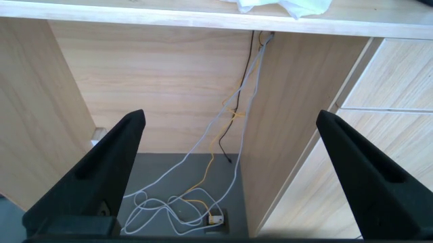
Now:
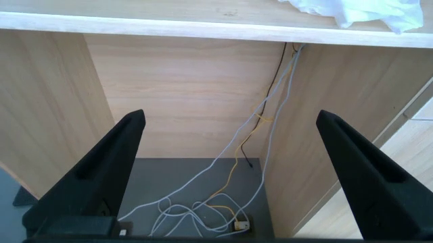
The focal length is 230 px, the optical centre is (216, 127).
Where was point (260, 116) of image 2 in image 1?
[233, 111]
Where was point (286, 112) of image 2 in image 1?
[257, 106]
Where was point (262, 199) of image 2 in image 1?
[238, 194]
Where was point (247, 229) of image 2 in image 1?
[221, 223]
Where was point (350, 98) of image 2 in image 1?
[301, 89]
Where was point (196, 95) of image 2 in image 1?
[169, 89]
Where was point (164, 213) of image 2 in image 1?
[139, 207]
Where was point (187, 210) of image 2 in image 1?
[162, 204]
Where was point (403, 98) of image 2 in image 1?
[335, 87]
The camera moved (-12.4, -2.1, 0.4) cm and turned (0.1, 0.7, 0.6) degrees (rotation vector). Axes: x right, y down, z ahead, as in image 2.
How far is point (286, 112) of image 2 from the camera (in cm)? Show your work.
Match in image 1: (257, 106)
Lens distortion: small
Without the rotation = (257, 106) rotated by (-0.1, -0.7, -0.6) degrees = (254, 106)
Parallax in x = 254 − 286 = -32 px
Pixels from centre = 254 − 216 = 38 px
Depth = (focal length × move right − pixels from centre × move ahead) / parallax = (230 × (-12.4) − 38 × 0.4) / (-32) = (-2852 − 15.2) / (-32) = -2867.2 / (-32) = 89.6 cm
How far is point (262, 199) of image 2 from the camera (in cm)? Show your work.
Match in image 1: (238, 194)
Lens distortion: small
Without the rotation = (238, 194) rotated by (-0.1, -0.7, -0.6) degrees = (236, 194)
Parallax in x = 236 − 262 = -26 px
Pixels from centre = 236 − 216 = 20 px
Depth = (focal length × move right − pixels from centre × move ahead) / parallax = (230 × (-12.4) − 20 × 0.4) / (-26) = (-2852 − 8) / (-26) = -2860 / (-26) = 110.0 cm
